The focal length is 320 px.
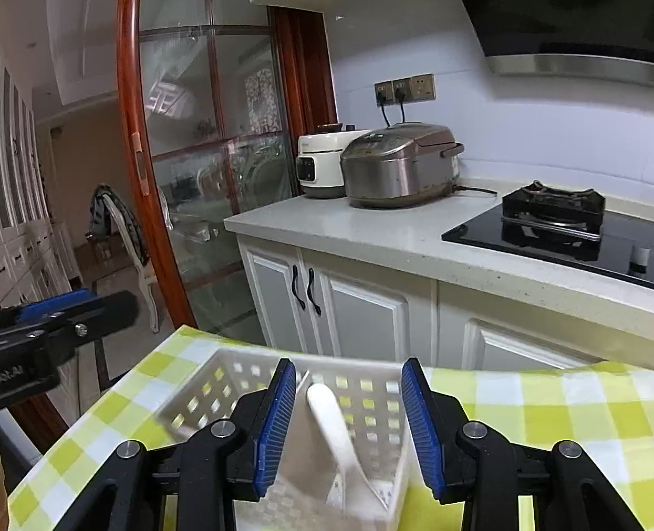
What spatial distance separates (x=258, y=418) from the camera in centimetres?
8.3

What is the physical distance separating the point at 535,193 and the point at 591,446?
0.50 meters

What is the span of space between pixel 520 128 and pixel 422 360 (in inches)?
28.73

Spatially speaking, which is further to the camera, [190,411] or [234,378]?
[234,378]

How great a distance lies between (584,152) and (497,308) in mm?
626

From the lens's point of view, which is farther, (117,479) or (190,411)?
(190,411)

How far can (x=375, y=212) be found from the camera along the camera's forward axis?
0.80 metres

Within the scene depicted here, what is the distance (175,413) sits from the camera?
181 mm

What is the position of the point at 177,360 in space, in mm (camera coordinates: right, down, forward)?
(-248, 151, 476)

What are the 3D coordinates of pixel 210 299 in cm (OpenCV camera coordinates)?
(-47.1, 13.3, 125.2)

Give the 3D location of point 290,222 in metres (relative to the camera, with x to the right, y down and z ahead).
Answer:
(-0.096, -0.115, 0.850)

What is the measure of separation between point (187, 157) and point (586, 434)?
1.29 m

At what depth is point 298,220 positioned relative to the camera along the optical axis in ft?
2.79

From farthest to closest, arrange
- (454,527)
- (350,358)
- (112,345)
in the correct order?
(112,345)
(350,358)
(454,527)

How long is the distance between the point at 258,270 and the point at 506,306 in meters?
0.80

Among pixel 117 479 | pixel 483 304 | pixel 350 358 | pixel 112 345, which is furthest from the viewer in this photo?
pixel 112 345

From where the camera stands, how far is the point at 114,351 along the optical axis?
193.5 centimetres

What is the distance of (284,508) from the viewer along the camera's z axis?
6.48 inches

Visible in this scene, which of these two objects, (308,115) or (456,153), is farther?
(308,115)

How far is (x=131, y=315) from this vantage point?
141mm

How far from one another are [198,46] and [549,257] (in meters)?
1.31

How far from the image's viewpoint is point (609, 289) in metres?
0.30

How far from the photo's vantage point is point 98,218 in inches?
70.32
